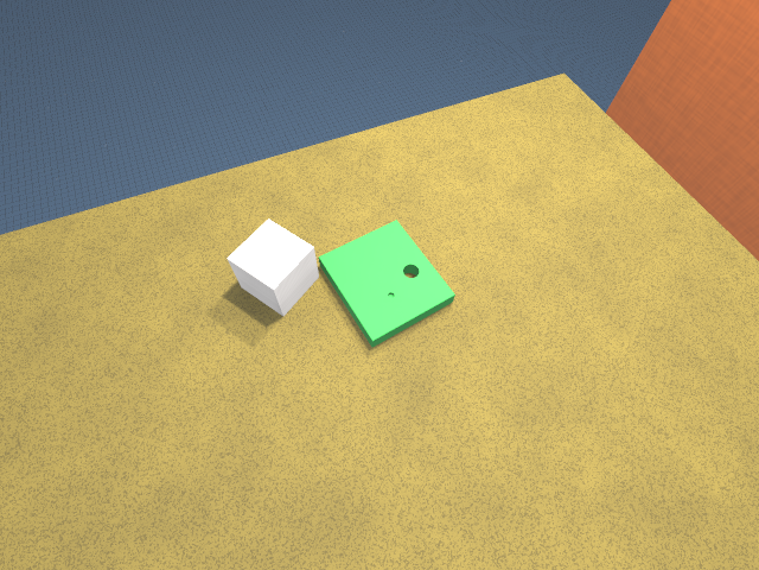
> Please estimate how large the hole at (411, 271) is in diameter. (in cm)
1.5 cm.
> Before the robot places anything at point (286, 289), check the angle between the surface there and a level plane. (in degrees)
90°.
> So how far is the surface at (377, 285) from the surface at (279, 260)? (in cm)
8.9 cm.
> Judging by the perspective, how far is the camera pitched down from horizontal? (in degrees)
60°.
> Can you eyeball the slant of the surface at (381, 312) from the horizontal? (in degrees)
0°.
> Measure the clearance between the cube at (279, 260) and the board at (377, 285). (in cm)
0.6 cm.
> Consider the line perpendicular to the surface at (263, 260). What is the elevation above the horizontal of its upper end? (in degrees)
90°.
